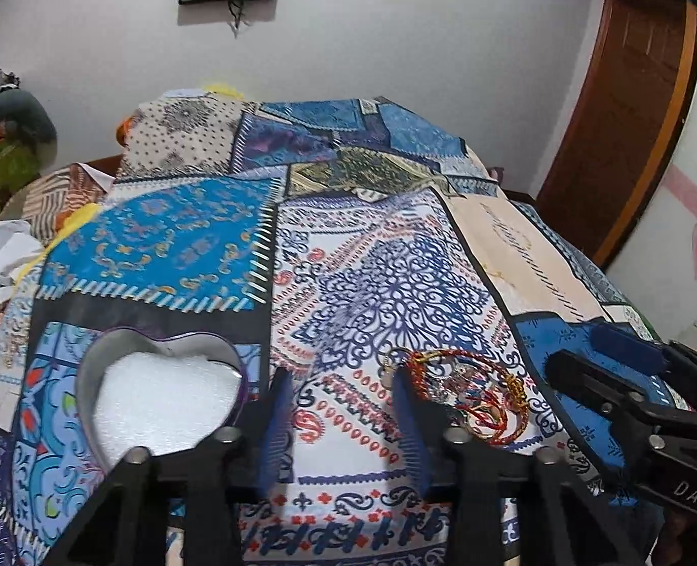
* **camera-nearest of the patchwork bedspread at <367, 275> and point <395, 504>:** point <395, 504>
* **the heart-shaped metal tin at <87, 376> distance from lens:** 4.8 in
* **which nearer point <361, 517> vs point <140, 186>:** point <361, 517>
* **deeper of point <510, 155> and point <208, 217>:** point <510, 155>
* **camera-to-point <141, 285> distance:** 8.0 in
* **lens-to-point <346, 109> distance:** 29.1 in
